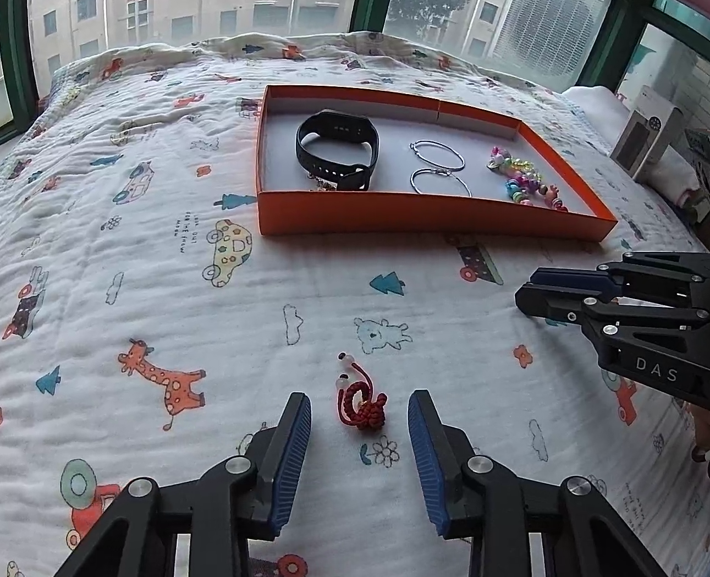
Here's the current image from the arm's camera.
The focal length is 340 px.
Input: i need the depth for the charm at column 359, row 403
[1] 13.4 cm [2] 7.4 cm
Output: [1] 13.4 cm
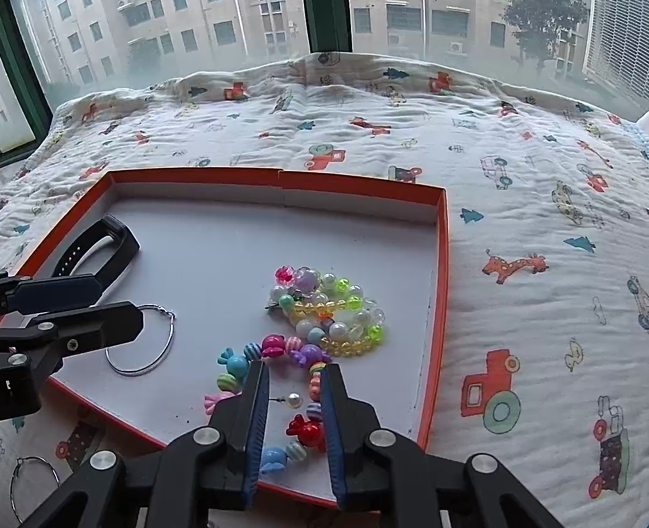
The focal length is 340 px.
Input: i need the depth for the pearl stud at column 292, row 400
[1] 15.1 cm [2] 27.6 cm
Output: [1] 15.1 cm
